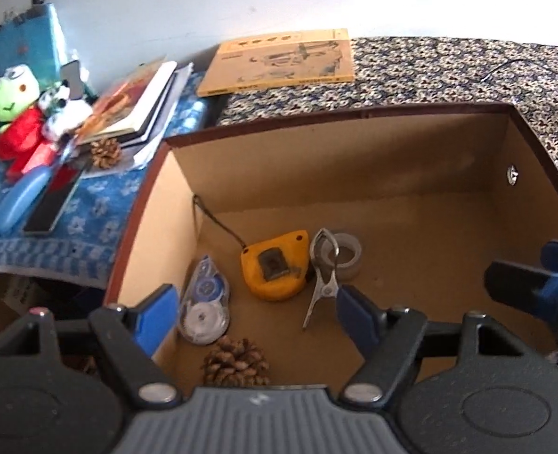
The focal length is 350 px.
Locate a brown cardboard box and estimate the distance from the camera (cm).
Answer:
(345, 156), 32.0 cm

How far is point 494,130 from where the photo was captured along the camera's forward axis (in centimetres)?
27.7

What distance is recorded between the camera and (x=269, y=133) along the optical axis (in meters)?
0.301

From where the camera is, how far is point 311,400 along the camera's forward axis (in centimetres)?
6.0

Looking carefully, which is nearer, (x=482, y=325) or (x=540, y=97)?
(x=482, y=325)

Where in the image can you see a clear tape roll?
(348, 253)

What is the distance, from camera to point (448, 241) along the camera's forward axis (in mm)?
316

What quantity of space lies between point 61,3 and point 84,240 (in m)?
0.586

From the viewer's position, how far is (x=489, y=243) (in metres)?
0.304

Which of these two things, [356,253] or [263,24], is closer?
[356,253]

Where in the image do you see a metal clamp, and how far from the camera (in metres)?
[322, 274], 0.293 metres

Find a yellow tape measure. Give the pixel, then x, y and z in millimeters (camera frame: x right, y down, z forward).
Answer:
(275,267), at (-3, 36, 309)

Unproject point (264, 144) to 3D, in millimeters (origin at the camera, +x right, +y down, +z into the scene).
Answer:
(-13, -74, 311)

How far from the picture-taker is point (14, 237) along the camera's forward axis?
0.474m

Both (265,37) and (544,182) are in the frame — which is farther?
(265,37)

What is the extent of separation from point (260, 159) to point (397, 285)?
172 millimetres

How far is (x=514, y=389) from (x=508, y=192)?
303 mm

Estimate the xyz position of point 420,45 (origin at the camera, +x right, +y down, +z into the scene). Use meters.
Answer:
(0.264, -0.326, 0.544)

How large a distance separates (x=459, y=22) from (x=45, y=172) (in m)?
0.836

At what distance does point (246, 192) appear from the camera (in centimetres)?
36.0

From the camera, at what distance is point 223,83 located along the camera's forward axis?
21.75 inches

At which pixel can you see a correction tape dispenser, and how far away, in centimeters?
(204, 302), 31.4 centimeters

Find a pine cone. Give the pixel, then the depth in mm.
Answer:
(235, 361), 237 mm
